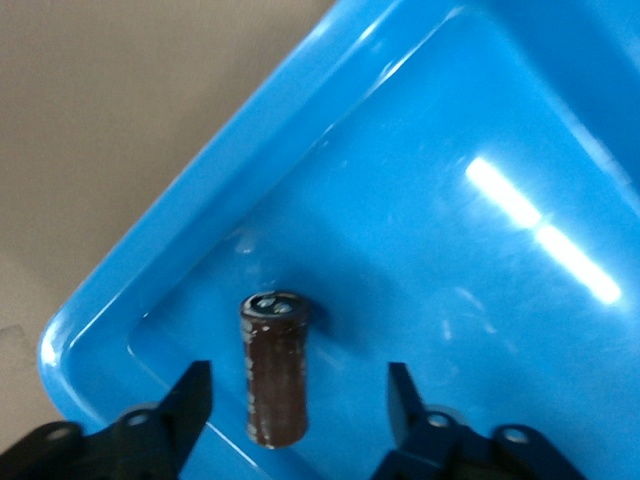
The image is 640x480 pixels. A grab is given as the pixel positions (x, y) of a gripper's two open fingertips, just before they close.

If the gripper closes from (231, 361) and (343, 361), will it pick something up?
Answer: Yes

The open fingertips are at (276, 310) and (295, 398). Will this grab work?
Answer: No

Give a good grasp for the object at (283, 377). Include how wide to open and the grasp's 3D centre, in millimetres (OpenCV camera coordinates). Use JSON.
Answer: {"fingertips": [[237, 352], [336, 359]], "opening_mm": 45, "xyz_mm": [-17, 50, 173]}

